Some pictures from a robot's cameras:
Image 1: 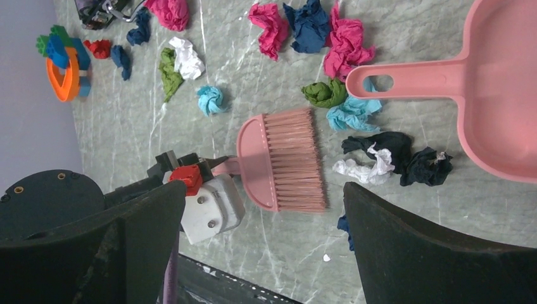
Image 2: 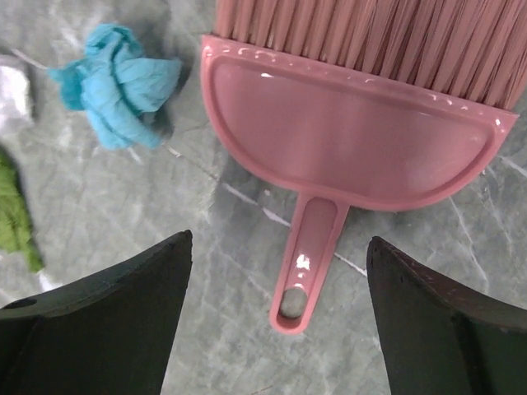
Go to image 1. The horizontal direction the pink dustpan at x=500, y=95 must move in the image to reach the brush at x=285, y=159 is left.
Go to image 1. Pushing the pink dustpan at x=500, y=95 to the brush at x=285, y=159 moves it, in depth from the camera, farther
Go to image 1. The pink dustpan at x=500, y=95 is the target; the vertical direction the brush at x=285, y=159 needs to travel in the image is up.
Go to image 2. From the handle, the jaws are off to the left as seen in the photo.
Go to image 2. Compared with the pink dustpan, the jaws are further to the left in the image.
